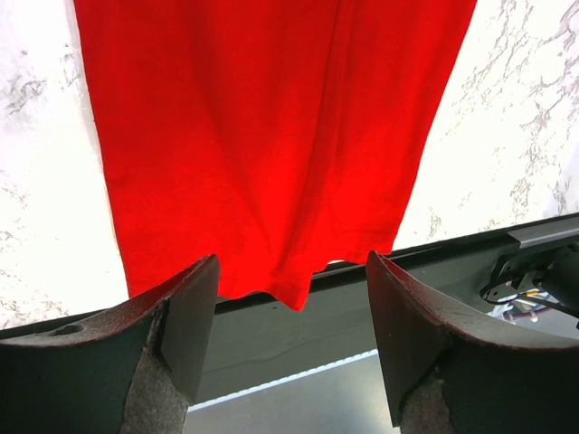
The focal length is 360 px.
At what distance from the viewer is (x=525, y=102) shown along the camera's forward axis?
0.28 meters

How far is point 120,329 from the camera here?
0.244 ft

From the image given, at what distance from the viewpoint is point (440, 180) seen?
294 mm

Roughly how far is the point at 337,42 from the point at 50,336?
18.5 cm

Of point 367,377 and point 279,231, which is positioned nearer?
point 279,231

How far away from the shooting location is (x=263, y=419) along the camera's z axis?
0.40 m

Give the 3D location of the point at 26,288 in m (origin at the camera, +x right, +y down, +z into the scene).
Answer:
(-0.167, 0.044, 0.219)

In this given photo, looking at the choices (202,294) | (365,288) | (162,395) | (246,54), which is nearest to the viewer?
(162,395)

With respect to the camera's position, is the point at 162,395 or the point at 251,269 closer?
the point at 162,395

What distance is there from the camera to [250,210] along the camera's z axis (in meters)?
0.23

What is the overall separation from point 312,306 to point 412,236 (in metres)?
0.11

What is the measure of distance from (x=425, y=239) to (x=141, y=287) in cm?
24.6

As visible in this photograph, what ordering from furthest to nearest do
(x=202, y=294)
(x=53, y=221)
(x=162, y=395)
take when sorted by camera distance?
1. (x=53, y=221)
2. (x=202, y=294)
3. (x=162, y=395)

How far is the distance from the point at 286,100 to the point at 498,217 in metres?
0.27

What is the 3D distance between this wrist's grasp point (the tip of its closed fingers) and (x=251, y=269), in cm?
12.1

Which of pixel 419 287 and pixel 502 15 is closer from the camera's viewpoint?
pixel 419 287

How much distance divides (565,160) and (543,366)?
1.257ft

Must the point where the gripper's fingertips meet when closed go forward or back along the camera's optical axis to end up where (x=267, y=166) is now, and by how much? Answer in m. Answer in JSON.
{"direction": "forward", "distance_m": 0.070}

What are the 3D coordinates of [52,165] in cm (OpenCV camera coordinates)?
(-12.8, -2.8, 18.5)

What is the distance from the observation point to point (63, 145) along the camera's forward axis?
0.18 meters

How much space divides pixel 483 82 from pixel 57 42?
0.861 feet

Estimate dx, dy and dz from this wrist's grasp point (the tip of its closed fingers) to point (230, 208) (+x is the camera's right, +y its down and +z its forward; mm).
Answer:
(-40, -25, 81)

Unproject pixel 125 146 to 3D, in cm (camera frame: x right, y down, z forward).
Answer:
(-9.0, -3.8, 18.8)

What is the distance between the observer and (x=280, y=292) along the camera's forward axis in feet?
0.91

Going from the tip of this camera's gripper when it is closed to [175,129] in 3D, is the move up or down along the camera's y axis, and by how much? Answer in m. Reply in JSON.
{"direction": "up", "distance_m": 0.067}

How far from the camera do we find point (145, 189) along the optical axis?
205 millimetres

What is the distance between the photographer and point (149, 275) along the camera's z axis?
9.44 inches
